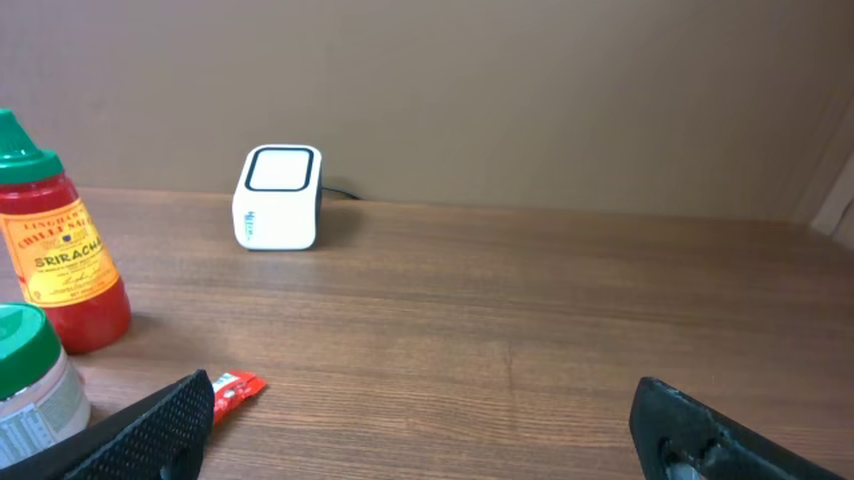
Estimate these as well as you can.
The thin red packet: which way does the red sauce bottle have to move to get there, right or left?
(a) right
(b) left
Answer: (a)
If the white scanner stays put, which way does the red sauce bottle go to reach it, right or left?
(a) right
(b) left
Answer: (a)
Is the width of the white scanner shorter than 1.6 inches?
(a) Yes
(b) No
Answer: (b)
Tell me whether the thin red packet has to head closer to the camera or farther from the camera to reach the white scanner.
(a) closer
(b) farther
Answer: (b)
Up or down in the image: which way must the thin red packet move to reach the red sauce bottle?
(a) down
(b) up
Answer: (b)
